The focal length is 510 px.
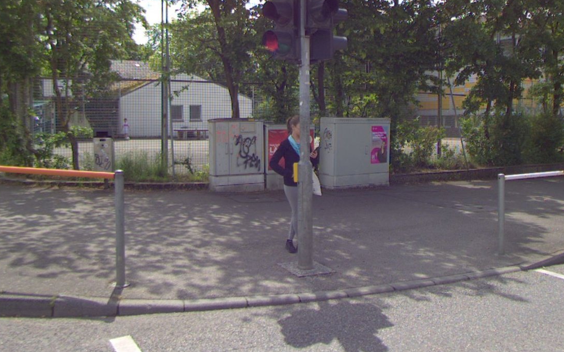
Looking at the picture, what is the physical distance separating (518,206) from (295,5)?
615cm

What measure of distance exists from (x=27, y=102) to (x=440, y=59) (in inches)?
381

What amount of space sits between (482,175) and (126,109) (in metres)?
28.6

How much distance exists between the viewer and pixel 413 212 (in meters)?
8.27

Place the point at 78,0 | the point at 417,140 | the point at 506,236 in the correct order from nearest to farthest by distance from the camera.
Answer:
the point at 506,236 < the point at 78,0 < the point at 417,140

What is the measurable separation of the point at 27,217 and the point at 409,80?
10.0 metres

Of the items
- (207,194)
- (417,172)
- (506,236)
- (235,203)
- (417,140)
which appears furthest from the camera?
(417,140)

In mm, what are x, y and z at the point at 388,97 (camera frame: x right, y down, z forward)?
(2792, -2001, 13244)

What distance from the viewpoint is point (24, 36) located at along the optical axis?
9976 mm

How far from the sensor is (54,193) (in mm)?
8547

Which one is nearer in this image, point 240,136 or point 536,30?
point 240,136

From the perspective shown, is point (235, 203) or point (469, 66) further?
point (469, 66)

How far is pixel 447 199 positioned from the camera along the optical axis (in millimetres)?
9504

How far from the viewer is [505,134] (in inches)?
623

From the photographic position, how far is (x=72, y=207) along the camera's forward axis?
731cm

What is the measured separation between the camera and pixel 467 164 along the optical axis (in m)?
14.5

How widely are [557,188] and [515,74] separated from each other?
12.8 feet

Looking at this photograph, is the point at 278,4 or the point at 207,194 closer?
the point at 278,4

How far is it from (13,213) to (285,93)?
632cm

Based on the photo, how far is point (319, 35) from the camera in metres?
5.10

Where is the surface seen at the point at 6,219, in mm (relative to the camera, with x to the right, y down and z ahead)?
(-3505, 528, 6493)

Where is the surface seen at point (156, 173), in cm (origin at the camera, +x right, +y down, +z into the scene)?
(-253, -6, 1022)

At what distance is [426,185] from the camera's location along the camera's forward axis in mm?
11457
